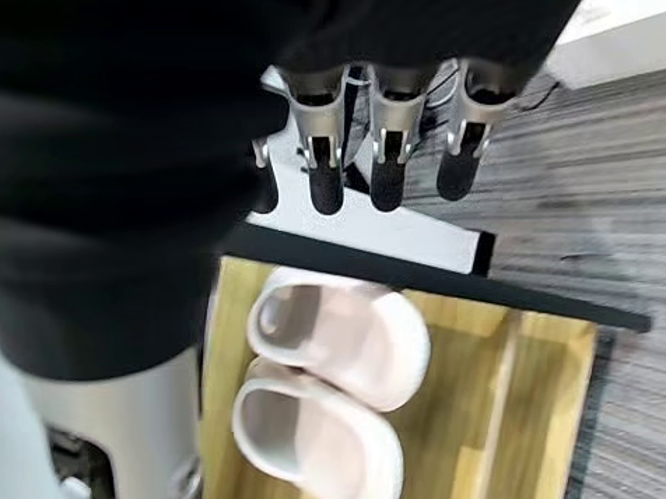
Prompt: At what distance from the camera does the spot at pixel 353,485 appear in cm? A rough figure will do. Just the number.
Response: 31

Prompt: Say the depth of the spot at pixel 130,478. (in cm) A rough figure will do. Just the number.
Response: 6

Prompt: in the picture how much farther away the spot at pixel 290,382 is than the spot at pixel 377,386
(in cm) A rough figure will do. Just the number.
Response: 7

Prompt: Which of these two is further from the camera: the spot at pixel 333,18, the spot at pixel 466,214?
Response: spot at pixel 466,214

Prompt: Estimate how far from the lens the spot at pixel 60,421 is. (in cm) A rough figure will do. Just the number.
Response: 5

